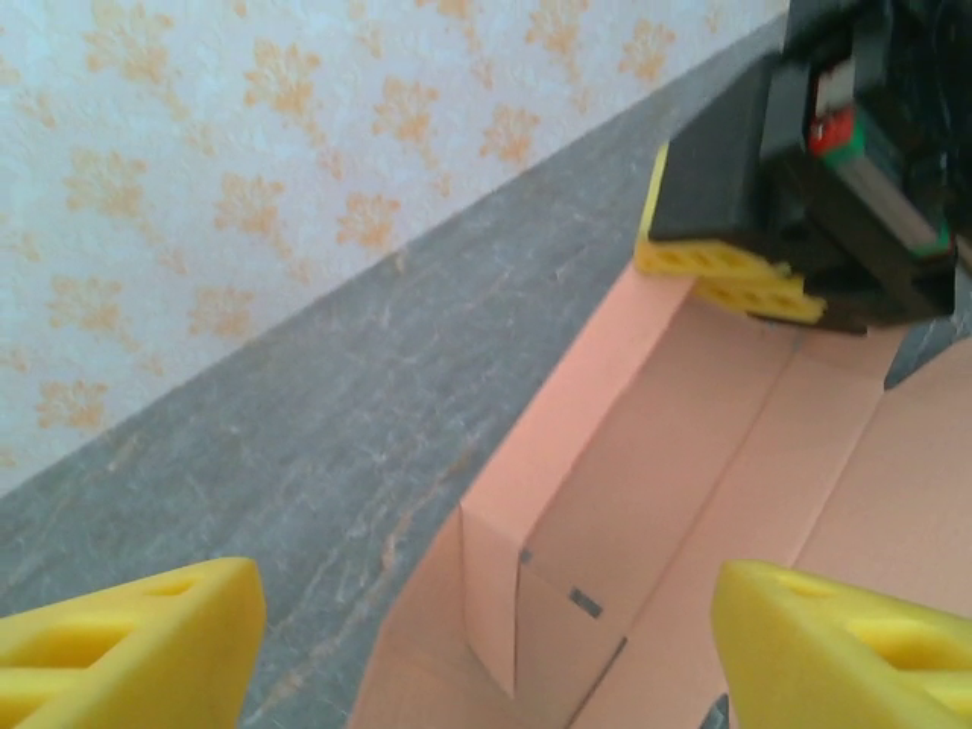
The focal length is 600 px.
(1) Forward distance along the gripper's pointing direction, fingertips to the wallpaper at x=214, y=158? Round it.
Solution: Looks like 15 inches.
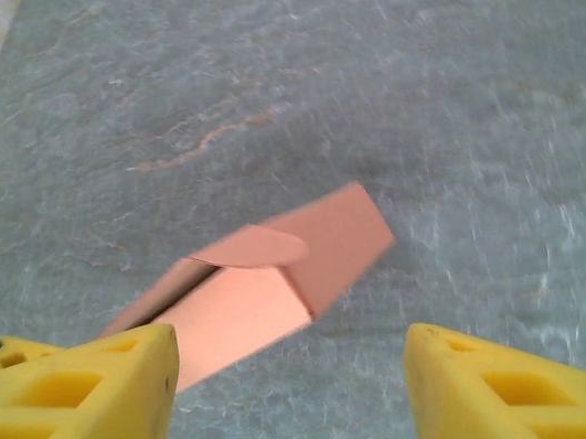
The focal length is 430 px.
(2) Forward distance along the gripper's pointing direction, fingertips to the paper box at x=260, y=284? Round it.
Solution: Looks like 3 inches.
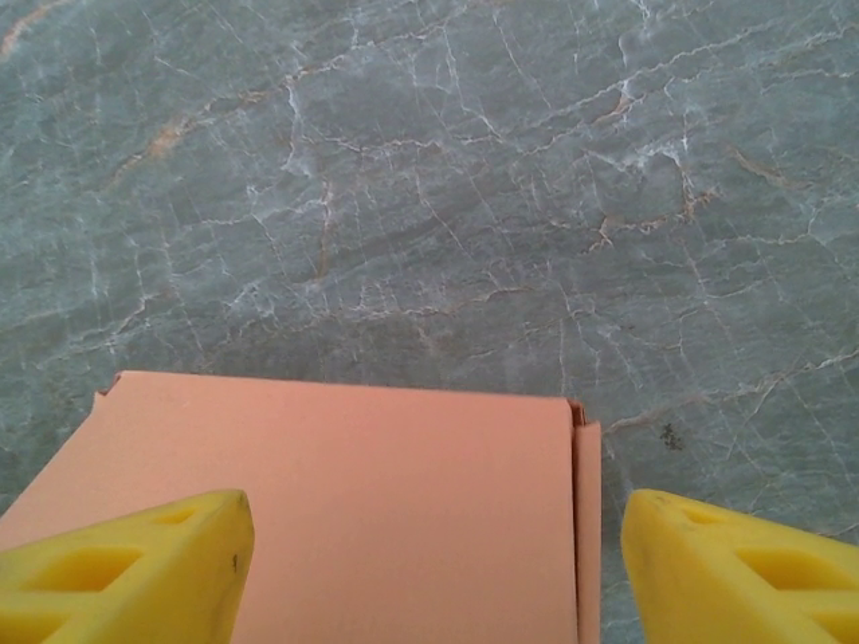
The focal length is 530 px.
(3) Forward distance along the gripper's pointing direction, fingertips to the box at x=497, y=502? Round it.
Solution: Looks like 1 inch.
